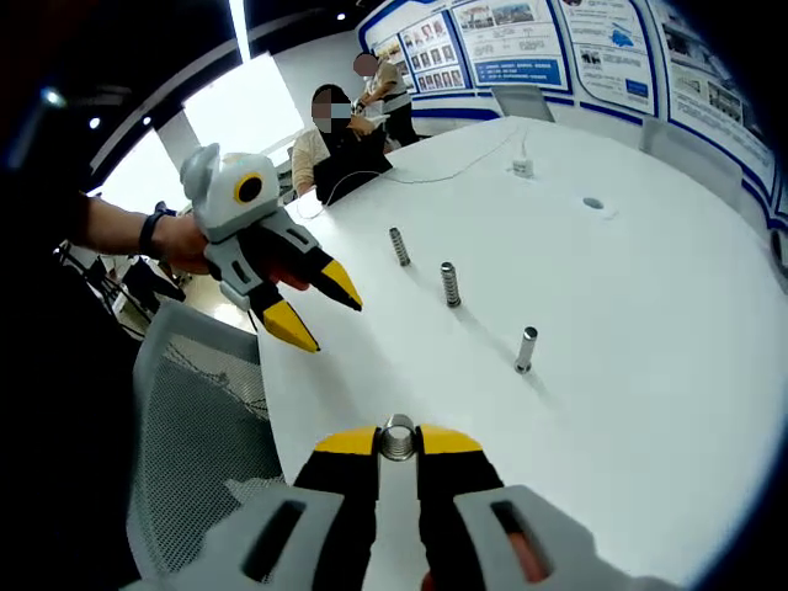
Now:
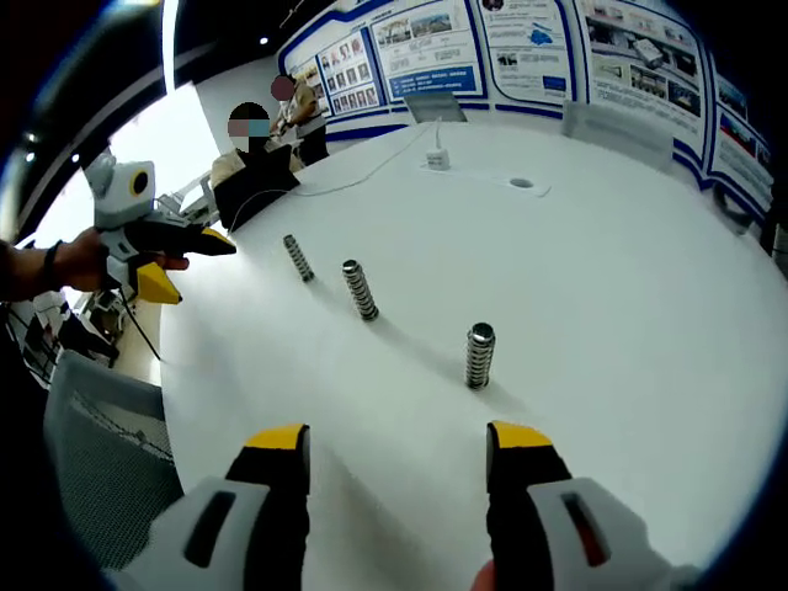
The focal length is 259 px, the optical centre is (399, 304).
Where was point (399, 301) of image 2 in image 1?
[478, 296]
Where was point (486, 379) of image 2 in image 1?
[528, 367]
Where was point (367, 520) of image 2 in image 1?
hidden
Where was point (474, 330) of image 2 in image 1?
[525, 330]
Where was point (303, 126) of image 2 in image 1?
[388, 102]
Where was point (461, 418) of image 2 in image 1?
[507, 395]
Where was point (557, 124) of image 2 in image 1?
[637, 133]
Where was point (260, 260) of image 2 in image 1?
[358, 239]
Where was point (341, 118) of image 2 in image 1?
[427, 96]
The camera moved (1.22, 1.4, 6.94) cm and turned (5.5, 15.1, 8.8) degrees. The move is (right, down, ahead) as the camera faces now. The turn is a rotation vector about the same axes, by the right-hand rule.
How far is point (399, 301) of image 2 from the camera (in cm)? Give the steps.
In image 1: (478, 296)
Lens distortion: small
With the camera's turn undone = (478, 296) rotated by (-5.5, -15.1, -8.8) degrees = (407, 314)
Shift in y = 314 - 301 = 13 px
Pixels from centre = 314 - 304 = 10 px
Depth = (focal length * move down - pixels from centre * move ahead) / shift = (259 * 1.4 - 10 * 6.94) / 13 = (362.6 - 69.4) / 13 = 293.2 / 13 = 22.6 cm
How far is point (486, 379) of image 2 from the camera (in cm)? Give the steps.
In image 1: (528, 367)
Lens distortion: too large to triangulate
Depth: about 16.2 cm
